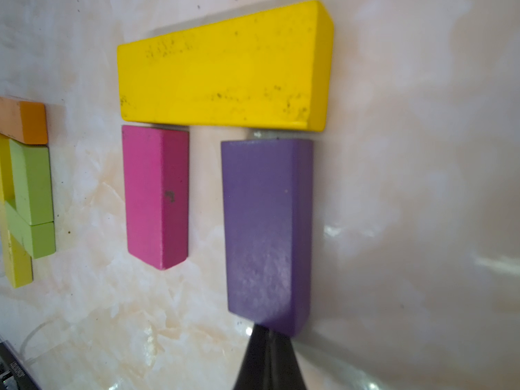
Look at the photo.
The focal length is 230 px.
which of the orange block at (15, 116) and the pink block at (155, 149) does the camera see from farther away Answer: The orange block
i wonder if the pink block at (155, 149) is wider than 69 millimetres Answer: No
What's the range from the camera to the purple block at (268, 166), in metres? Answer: Approx. 0.07 metres
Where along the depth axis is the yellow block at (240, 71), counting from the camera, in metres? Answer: Approx. 0.07 metres
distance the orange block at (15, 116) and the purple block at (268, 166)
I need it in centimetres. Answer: Approx. 22 centimetres
